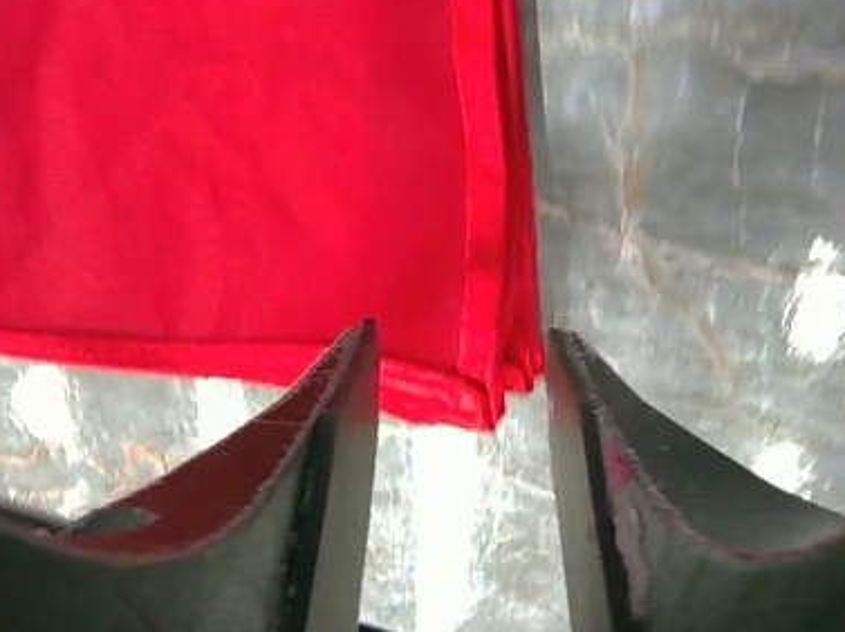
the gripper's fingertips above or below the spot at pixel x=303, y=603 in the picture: Above
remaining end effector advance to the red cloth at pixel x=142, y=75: 7.0cm
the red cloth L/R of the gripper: Left
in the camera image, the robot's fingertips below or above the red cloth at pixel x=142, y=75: Below
